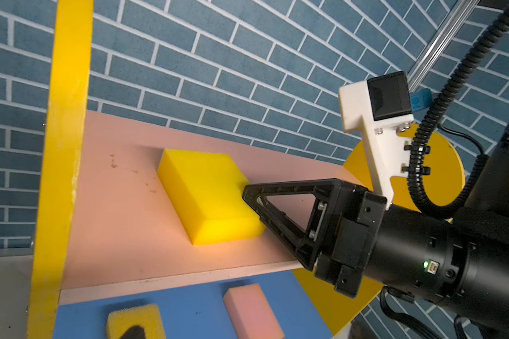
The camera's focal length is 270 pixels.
Question: If the gripper traveled in a straight line from the camera to each object, which trip would be shorter, the small yellow sponge at pixel (204, 181) or the pink sponge at pixel (255, 324)?
Answer: The small yellow sponge.

Question: Is the sign of range_to(the small yellow sponge at pixel (204, 181)) minus range_to(the pink sponge at pixel (255, 324)) positive or negative?
Answer: Negative.

Question: Cropping away the upper part of the picture bit by bit, which of the pink sponge at pixel (255, 324) or the small yellow sponge at pixel (204, 181) is the last to remain?
Answer: The pink sponge.

